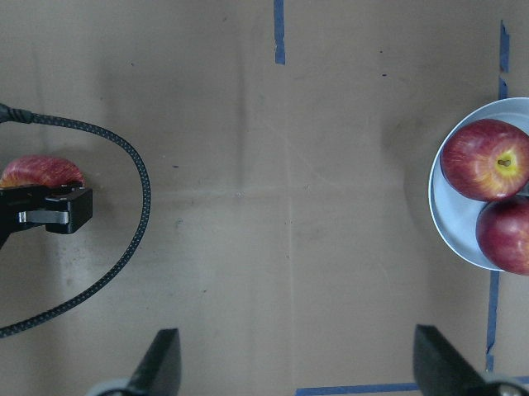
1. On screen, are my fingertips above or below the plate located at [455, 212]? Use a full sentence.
In the frame, the fingertips are below the plate located at [455, 212].
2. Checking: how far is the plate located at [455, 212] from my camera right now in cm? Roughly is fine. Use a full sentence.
Measured from the camera, the plate is 42 cm away.
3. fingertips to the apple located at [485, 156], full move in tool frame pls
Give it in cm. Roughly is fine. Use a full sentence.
Relative to the gripper's fingertips, the apple located at [485, 156] is positioned 18 cm to the right, 8 cm up and 19 cm forward.
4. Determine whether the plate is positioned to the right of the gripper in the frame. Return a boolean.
true
